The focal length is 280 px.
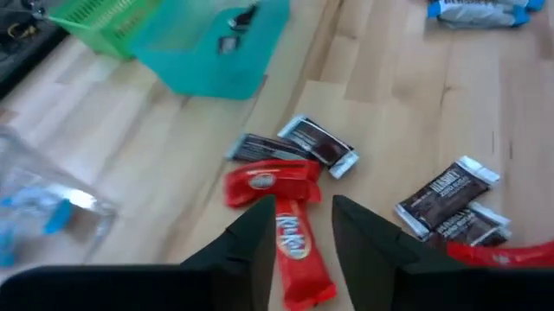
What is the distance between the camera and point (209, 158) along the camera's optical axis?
268mm

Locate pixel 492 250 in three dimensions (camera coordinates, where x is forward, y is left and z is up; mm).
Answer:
(174, -133, -58)

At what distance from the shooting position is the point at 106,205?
0.261 metres

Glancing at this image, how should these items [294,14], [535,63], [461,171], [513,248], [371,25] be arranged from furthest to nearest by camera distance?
[294,14]
[371,25]
[535,63]
[461,171]
[513,248]

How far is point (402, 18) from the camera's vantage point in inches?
12.64

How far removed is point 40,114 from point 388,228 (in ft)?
1.429

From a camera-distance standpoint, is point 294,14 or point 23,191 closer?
point 23,191

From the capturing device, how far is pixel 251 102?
0.972ft

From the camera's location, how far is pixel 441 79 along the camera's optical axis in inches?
10.53

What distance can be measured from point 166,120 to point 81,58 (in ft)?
0.701

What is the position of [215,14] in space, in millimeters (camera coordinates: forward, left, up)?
(390, 90, 202)

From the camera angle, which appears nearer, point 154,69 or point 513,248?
point 513,248

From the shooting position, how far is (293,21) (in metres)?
0.355

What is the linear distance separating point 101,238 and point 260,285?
0.236 meters

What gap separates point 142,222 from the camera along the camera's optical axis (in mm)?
245

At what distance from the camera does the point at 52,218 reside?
237mm

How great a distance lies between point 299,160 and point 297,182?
0.019 m

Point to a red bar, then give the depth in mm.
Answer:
(290, 228), 203 mm
